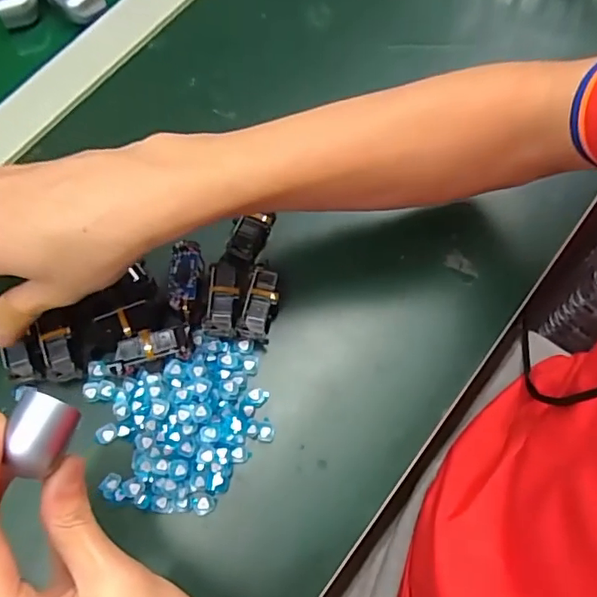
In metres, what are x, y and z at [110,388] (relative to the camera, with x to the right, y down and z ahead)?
(-0.119, 0.059, 0.333)

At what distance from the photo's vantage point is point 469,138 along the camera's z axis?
310mm

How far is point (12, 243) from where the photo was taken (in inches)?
10.12

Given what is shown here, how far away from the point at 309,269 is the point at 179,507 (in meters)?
0.19

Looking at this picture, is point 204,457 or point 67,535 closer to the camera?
point 67,535

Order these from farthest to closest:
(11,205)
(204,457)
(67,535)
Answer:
(204,457) → (11,205) → (67,535)

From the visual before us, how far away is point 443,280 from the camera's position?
39.6 cm

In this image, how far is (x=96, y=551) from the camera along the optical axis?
0.645 ft

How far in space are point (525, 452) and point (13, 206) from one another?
34.2cm

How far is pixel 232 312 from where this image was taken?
0.35 m

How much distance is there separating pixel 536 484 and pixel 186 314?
0.815 ft

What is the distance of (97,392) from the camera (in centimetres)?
33.1

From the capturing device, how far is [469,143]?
0.31 metres

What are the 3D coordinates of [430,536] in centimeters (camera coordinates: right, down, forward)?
(10.1, 18.6, 40.3)

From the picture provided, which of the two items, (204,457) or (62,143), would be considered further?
(62,143)

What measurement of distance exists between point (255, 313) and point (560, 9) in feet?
1.30

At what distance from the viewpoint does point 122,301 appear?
1.130 feet

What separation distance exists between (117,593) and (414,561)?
0.979 feet

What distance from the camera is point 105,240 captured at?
25.9 centimetres

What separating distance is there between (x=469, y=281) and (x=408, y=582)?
243 mm

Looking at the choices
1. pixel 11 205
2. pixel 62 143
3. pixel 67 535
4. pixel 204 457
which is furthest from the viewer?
pixel 62 143

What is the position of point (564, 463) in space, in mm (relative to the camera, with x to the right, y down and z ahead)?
(160, 102, 327)

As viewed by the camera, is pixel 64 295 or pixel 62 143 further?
pixel 62 143
